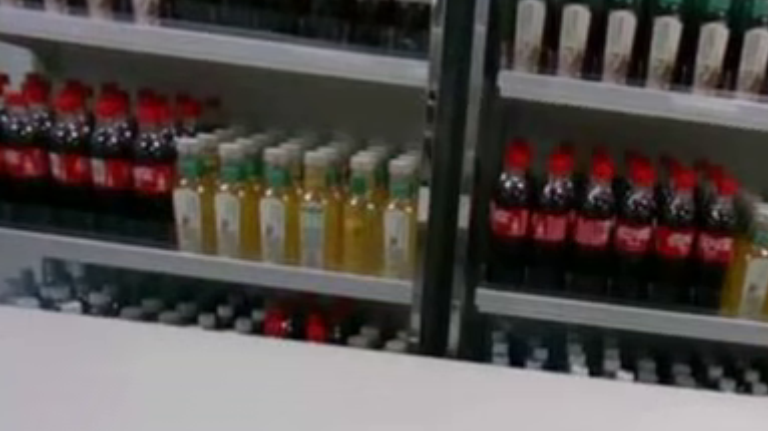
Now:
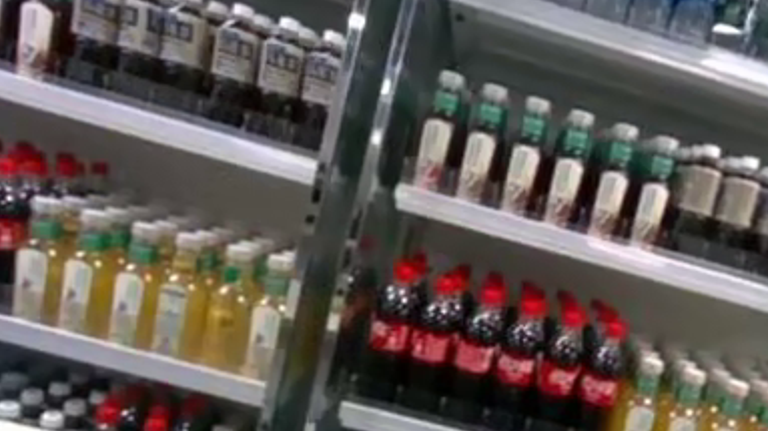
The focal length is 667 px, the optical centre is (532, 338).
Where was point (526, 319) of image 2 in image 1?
[637, 188]
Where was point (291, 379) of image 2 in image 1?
[434, 275]
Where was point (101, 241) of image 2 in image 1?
[240, 172]
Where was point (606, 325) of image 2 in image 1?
[717, 183]
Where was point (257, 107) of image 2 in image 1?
[355, 16]
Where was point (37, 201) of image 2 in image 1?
[178, 143]
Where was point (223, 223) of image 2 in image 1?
[339, 137]
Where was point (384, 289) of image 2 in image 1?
[498, 178]
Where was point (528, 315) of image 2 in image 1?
[639, 184]
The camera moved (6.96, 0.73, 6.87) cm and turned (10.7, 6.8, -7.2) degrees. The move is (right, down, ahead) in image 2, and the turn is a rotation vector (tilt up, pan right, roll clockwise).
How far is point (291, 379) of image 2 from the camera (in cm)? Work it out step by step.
In image 1: (434, 275)
Lens distortion: small
Corrected for the turn = (434, 275) rotated by (-10.7, -6.8, 7.2) degrees = (353, 383)
Shift in x = 353 − 291 = 62 px
Pixels from centre = 353 − 532 = -179 px
Depth = (focal length × move right − pixels from centre × move ahead) / shift = (667 × 6.96 − (-179) × 6.87) / 62 = (4642.32 − (-1229.73)) / 62 = 5872.05 / 62 = 94.7 cm
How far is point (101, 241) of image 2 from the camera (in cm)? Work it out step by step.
In image 1: (240, 172)
Lens distortion: small
Corrected for the turn = (240, 172) rotated by (-10.7, -6.8, 7.2) degrees = (169, 253)
Shift in x = 169 − 101 = 68 px
Pixels from centre = 169 − 532 = -363 px
Depth = (focal length × move right − pixels from centre × move ahead) / shift = (667 × 6.96 − (-363) × 6.87) / 68 = (4642.32 − (-2493.81)) / 68 = 7136.13 / 68 = 104.9 cm
